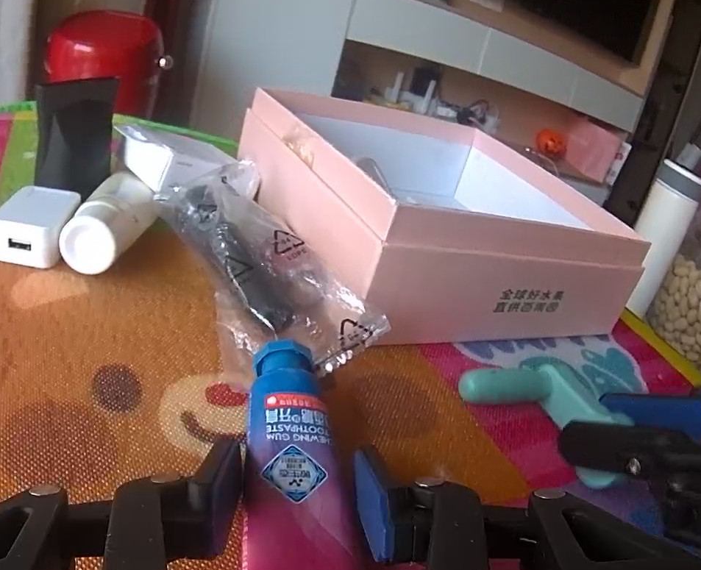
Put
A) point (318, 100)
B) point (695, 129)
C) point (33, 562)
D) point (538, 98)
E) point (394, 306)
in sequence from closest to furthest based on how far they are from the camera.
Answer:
point (33, 562)
point (394, 306)
point (318, 100)
point (538, 98)
point (695, 129)

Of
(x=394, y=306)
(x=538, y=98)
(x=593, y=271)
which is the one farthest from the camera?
(x=538, y=98)

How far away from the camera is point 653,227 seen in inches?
24.24

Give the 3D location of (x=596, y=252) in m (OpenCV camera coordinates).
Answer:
(0.134, -0.019, 0.280)

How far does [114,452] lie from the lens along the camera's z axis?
0.15m

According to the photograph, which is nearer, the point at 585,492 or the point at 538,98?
the point at 585,492

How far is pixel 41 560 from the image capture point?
0.205 feet

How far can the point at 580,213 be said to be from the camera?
355 millimetres

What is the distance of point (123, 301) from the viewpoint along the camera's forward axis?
0.22 m

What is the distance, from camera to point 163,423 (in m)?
0.17

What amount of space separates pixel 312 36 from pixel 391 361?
1620 millimetres

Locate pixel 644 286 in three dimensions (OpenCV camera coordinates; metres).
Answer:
(0.382, -0.004, 0.641)

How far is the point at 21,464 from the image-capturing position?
5.35 inches

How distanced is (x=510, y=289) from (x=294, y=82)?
158.9 cm

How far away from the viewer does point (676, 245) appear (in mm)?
611

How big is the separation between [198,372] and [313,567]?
0.332 ft

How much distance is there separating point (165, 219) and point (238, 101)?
1.49 meters

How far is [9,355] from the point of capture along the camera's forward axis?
0.563 feet

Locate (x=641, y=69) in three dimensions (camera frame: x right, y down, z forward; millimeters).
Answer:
(1563, -1157, 2479)

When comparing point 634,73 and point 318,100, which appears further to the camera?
point 634,73

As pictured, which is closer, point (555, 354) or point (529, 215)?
point (555, 354)

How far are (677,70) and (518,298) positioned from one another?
318.3cm

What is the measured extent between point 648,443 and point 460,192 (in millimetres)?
340
